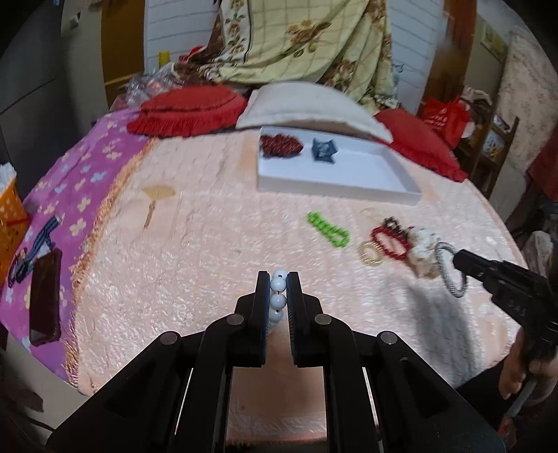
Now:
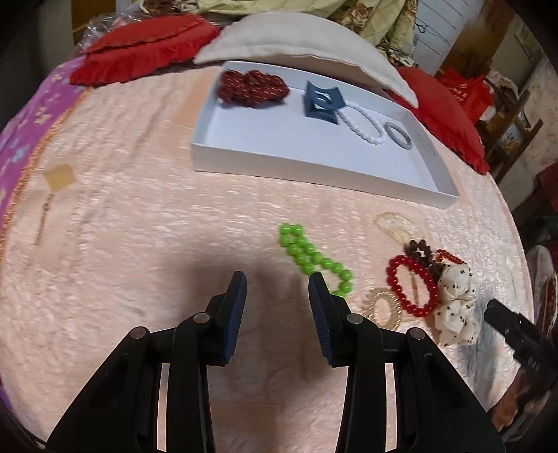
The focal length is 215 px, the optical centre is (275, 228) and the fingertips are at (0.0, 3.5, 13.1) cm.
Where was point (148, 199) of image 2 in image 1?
[233, 204]
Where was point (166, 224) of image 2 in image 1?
[247, 215]
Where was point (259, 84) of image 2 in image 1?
[284, 143]
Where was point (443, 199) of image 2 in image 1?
[409, 196]
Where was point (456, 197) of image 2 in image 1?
[419, 194]
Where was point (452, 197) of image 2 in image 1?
[416, 195]
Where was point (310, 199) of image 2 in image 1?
[322, 202]
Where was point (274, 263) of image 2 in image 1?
[306, 230]
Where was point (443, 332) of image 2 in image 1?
[417, 266]
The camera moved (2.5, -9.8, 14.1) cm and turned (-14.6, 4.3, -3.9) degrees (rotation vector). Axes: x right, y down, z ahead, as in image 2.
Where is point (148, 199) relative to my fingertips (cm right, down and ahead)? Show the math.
Match in image 1: (233, 204)
Lens distortion: too large to triangulate
Depth ~ 15.7 cm
Right of the camera ~ -10.8 cm
Down from the camera ~ -2.4 cm
From the fingertips = (right, down, depth) - fingertips = (-10.8, -2.4, 15.7) - (0.0, 3.5, 13.1) = (-10.8, -5.9, 2.6) cm
Is that point where the fingertips would close? no
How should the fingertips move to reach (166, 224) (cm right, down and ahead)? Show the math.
Match in image 1: (247, 215)
Lens distortion: small
With the camera's turn undone = (247, 215) rotated by (14.6, -4.3, 3.9) degrees = (231, 155)
Parallax in y = 155 - 224 = -69 px
Pixels from centre = 155 - 228 = -73 px
Depth = (focal length * move down - pixels from centre * move ahead) / parallax = (215 * (-9.8) - (-73) * 14.1) / (-69) = (-2107 - (-1029.3)) / (-69) = -1077.7 / (-69) = 15.6 cm
Right of the camera ~ -8.7 cm
Down from the camera ~ -0.3 cm
From the fingertips = (right, down, depth) - fingertips = (-8.7, -0.3, 15.6) - (0.0, 3.5, 13.1) = (-8.7, -3.8, 2.5) cm
Is that point where the fingertips would close? no
